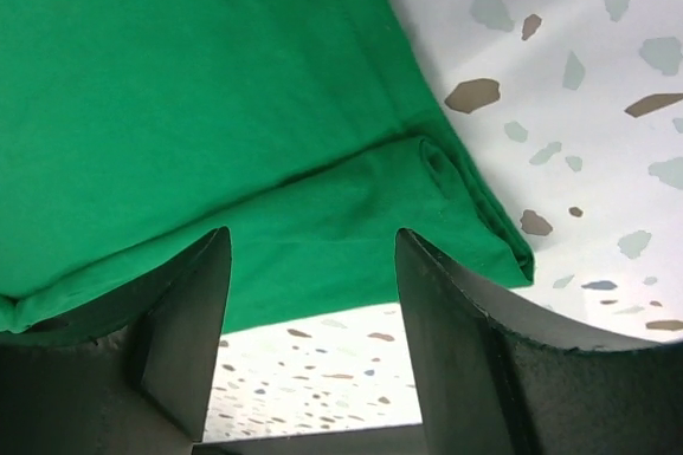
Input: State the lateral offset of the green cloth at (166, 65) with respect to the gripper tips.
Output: Left: 57 millimeters.
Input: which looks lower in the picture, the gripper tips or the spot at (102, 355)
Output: The spot at (102, 355).
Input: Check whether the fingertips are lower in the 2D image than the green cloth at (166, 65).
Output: Yes.
